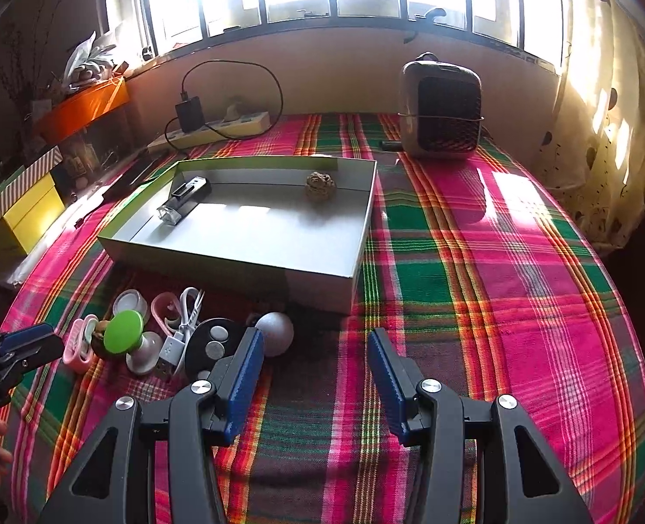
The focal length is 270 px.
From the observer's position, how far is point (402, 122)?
30.3 cm

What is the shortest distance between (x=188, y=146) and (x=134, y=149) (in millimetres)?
258

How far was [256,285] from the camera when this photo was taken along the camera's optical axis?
0.554 ft

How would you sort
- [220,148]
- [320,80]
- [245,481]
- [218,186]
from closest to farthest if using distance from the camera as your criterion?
[245,481]
[218,186]
[220,148]
[320,80]

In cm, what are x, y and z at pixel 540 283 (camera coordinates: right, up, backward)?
(18.2, -1.6, -16.8)

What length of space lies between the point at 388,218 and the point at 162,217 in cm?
23.0

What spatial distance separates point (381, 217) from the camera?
0.772ft

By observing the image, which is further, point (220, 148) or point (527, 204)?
point (220, 148)

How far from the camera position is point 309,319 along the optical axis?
6.52 inches

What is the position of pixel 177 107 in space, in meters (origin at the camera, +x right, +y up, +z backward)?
(-0.278, 0.303, -0.401)

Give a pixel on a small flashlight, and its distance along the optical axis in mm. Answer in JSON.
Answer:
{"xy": [183, 200], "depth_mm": 248}

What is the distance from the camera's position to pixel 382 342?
104 mm

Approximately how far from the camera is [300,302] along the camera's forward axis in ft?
0.558

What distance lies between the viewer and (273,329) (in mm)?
137

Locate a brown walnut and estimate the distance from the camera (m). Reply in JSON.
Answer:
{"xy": [320, 185], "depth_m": 0.237}

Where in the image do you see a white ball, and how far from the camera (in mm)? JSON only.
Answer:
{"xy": [276, 330], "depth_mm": 138}

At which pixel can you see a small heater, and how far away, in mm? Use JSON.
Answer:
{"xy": [441, 110], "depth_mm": 265}

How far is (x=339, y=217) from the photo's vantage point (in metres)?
0.234

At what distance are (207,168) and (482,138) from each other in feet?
1.596

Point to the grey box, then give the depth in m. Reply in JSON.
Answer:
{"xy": [245, 245], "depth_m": 0.217}

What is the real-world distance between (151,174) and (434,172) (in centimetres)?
43.0

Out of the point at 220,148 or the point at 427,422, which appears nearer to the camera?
the point at 427,422
